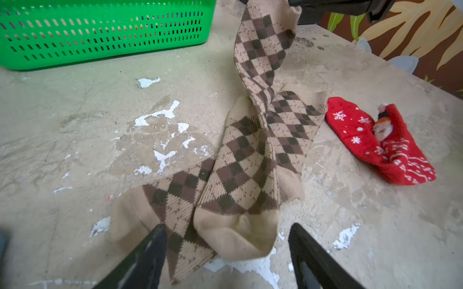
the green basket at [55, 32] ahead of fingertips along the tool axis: 0.167 metres
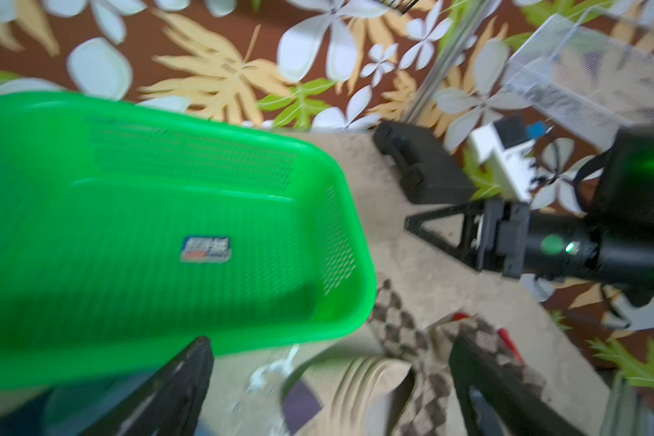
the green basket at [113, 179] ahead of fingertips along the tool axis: 0.241 metres
